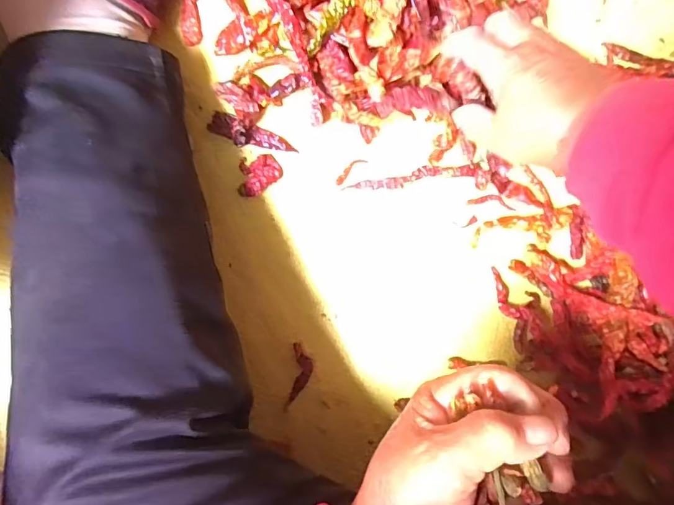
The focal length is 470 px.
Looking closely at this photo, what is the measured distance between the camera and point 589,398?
13.89 inches

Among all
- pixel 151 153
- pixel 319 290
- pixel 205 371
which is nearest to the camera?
pixel 205 371

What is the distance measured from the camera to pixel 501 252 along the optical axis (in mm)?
360

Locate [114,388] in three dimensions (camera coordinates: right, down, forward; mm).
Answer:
(-104, 63, 219)

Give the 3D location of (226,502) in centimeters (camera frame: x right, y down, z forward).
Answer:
(-5.3, 12.0, 22.4)

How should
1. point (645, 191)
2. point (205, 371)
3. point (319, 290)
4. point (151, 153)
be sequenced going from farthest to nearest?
point (319, 290)
point (151, 153)
point (205, 371)
point (645, 191)

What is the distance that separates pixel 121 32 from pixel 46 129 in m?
0.083

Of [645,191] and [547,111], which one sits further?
[547,111]

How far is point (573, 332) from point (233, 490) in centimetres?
27.1

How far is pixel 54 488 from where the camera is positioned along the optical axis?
0.210 metres

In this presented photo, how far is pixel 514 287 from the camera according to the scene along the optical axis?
0.363 metres

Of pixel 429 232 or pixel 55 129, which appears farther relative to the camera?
pixel 429 232

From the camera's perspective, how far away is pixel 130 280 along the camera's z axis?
0.240 metres

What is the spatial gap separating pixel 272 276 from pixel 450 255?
0.137m

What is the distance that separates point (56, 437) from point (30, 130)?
0.169 m

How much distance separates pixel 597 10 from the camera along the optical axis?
0.365 m

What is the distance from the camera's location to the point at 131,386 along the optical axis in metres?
0.221

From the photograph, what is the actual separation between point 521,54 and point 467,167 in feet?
0.309

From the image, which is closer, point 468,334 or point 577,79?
point 577,79

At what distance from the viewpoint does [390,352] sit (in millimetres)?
357

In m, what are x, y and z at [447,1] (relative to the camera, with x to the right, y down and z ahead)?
(0.078, -0.177, 0.330)

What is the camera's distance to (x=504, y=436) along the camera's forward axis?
0.178 metres

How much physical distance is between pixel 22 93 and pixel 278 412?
0.261 m
